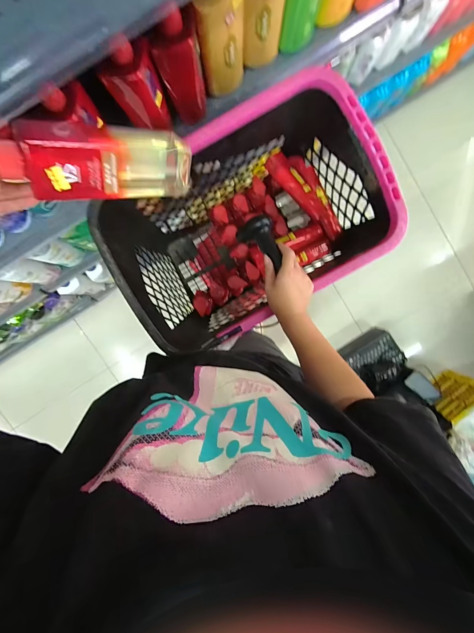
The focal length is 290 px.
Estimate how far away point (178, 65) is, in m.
0.517
